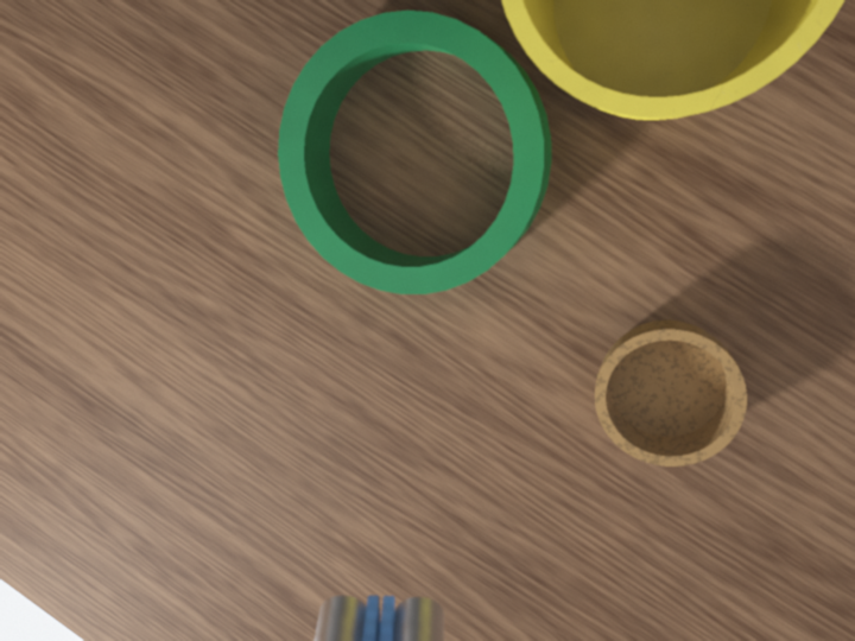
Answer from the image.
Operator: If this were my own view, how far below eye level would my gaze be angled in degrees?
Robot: About 69 deg.
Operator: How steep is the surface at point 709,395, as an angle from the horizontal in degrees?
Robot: About 0 deg.
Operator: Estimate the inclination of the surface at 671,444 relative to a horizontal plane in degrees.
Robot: About 86 deg.
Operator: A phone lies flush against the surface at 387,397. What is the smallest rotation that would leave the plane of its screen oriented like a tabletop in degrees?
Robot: About 0 deg.
